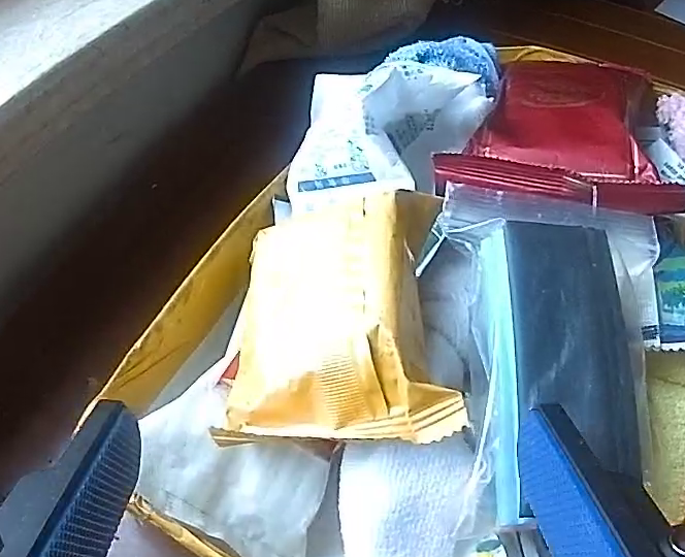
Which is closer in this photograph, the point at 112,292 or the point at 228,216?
the point at 112,292

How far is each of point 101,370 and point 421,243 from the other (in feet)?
0.453

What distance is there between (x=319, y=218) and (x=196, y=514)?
96 mm

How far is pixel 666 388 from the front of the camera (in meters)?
0.179

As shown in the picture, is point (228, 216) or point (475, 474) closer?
point (475, 474)

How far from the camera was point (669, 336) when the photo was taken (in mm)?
172

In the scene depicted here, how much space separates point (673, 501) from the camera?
0.528ft

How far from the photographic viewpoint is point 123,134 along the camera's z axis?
1.019ft

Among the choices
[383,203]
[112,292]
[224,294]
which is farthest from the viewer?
[112,292]

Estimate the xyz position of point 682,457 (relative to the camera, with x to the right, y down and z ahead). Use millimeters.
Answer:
(102, 55, 165)

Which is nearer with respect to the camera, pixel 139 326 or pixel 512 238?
pixel 512 238

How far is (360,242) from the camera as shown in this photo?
0.577 feet

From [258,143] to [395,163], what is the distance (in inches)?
5.71

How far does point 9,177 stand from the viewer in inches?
9.50

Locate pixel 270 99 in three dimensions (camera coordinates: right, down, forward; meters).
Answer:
(-0.043, -0.107, 0.369)

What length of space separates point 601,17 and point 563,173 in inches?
14.29

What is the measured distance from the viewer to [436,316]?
19.1 cm

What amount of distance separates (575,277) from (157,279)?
0.183 meters

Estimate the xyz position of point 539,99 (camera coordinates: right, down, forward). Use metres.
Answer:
(0.081, -0.073, 0.245)

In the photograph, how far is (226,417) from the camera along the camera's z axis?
0.170 metres

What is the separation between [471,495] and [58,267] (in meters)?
0.214

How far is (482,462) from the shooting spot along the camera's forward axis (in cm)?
15.6

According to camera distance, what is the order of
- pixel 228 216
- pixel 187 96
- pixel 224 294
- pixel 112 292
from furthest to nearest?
pixel 187 96 → pixel 228 216 → pixel 112 292 → pixel 224 294
